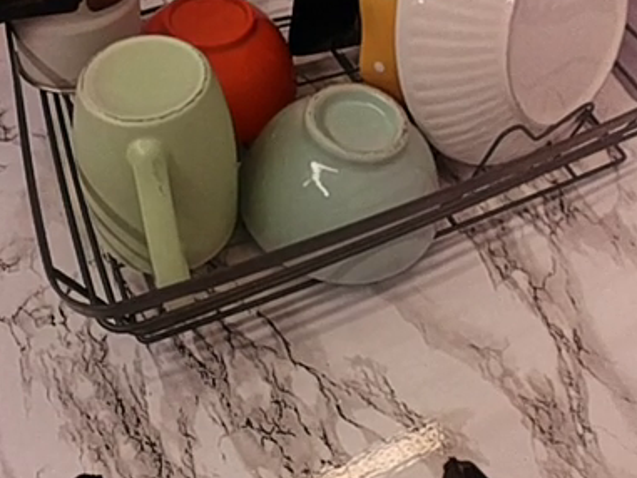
Question: Going by the picture, should the mug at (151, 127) be shifted right or left to make it less off-centre?
Answer: Right

Question: Which way, right or left, should you tell someone standing behind the camera and facing the same way to turn so the mug is straight ahead?
Answer: Left

